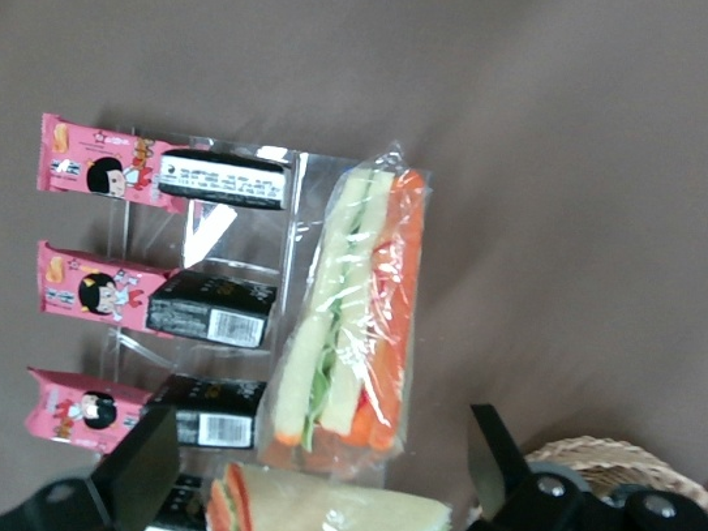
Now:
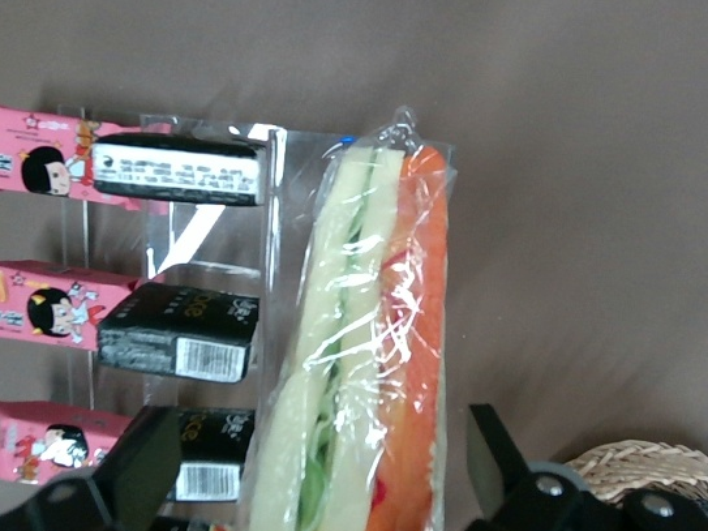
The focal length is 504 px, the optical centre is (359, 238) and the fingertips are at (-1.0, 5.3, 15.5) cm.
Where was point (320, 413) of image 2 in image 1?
[325, 343]
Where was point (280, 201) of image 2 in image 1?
[299, 206]
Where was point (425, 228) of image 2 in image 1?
[406, 227]
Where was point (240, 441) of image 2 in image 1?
[252, 401]
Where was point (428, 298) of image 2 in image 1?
[405, 275]
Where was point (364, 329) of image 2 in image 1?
[359, 291]
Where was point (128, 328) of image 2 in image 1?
[173, 299]
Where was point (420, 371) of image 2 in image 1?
[397, 323]
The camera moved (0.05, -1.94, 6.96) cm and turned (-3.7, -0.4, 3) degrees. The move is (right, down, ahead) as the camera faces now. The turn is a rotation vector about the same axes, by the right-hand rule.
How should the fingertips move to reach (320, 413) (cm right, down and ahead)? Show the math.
In image 1: (325, 343)
Lens distortion: small
Without the rotation = (325, 343) rotated by (3.7, 0.4, -3) degrees = (334, 311)
Disparity in y = 311 - 413 = -102 px
Pixels from centre = 311 - 238 = 73 px
Depth = (focal length * move down - pixels from centre * move ahead) / disparity = (504 * (-1.94) - 73 * 6.96) / (-102) = (-977.76 - 508.08) / (-102) = -1485.84 / (-102) = 14.6 cm
Right of the camera = (x - centre x) * depth / focal length = (320 - 359) * 14.6 / 504 = -1.1 cm
Down from the camera = (y - centre y) * depth / focal length = (413 - 238) * 14.6 / 504 = 5.1 cm
From the fingertips = (right, down, depth) - fingertips = (-1.1, 5.1, 14.6) - (-1.0, 5.3, 15.5) = (-0.1, -0.2, -0.9) cm
Between the fingers? yes
